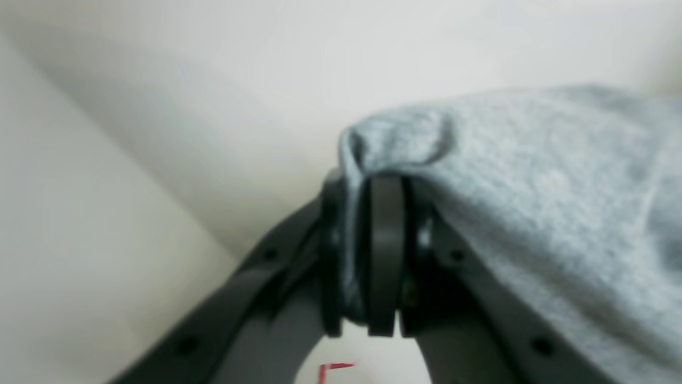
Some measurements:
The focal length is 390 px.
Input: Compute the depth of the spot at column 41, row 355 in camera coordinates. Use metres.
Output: It's about 0.497 m away.
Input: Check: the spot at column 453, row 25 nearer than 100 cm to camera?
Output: Yes.
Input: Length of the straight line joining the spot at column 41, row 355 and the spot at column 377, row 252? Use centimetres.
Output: Close to 58.7 cm.
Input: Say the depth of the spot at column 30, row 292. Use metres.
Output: It's about 0.505 m away.
